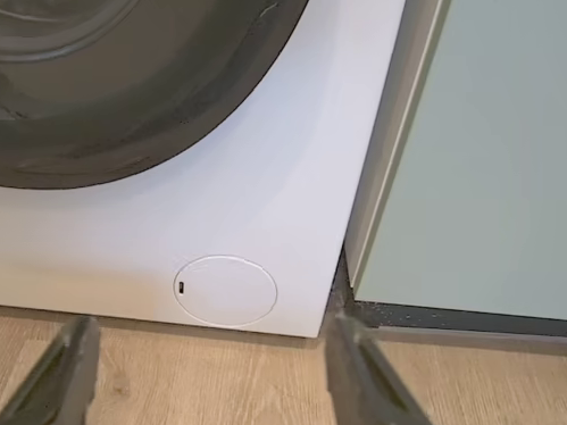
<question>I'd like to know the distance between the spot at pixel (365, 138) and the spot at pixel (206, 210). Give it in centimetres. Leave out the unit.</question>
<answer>15.8</answer>
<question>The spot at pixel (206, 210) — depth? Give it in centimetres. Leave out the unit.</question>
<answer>52.9</answer>
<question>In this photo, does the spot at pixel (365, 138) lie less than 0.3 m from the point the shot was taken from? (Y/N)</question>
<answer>N</answer>
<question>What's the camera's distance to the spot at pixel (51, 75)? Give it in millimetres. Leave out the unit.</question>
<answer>426</answer>
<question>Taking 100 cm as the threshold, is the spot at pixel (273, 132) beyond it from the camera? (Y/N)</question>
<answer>N</answer>
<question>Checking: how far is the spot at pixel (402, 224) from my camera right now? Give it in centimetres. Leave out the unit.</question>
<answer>56.6</answer>
